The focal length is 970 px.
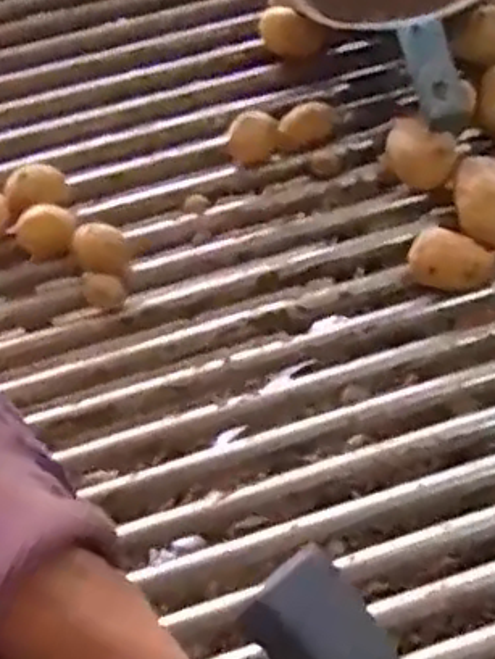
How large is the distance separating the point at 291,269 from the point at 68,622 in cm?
44.9

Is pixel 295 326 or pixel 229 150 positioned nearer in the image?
pixel 295 326

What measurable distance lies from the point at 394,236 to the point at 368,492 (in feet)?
0.65

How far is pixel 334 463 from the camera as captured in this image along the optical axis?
59.4 centimetres

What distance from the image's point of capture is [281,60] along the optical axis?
772 millimetres

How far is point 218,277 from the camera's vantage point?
2.221 ft

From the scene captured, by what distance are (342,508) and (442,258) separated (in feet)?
0.58

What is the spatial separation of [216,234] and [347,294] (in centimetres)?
10.8

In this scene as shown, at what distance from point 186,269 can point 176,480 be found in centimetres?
15.8

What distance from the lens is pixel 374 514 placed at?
1.859 feet

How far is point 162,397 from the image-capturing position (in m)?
0.63

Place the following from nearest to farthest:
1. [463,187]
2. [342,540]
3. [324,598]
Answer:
[324,598] < [342,540] < [463,187]

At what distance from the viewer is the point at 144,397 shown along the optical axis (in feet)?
2.07

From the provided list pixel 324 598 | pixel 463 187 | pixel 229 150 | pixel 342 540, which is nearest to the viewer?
pixel 324 598

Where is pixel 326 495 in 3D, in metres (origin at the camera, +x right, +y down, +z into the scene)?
(0.048, 0.101, 0.585)

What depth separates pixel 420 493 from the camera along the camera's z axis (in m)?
0.58

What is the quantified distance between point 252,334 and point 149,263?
3.56 inches

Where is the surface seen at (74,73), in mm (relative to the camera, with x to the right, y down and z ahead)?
(-138, -207, 807)

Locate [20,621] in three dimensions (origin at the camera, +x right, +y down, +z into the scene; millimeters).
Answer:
(-57, 74, 248)

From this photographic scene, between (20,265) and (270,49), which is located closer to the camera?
(20,265)

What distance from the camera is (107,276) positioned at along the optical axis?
0.68m

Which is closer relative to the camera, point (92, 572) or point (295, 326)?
point (92, 572)

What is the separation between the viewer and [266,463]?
60.0 centimetres
